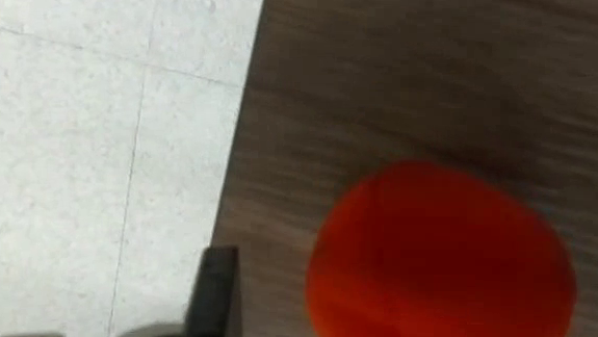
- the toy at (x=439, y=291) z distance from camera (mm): 137
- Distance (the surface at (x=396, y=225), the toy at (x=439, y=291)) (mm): 15
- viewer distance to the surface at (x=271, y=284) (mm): 185
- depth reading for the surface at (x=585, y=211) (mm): 167
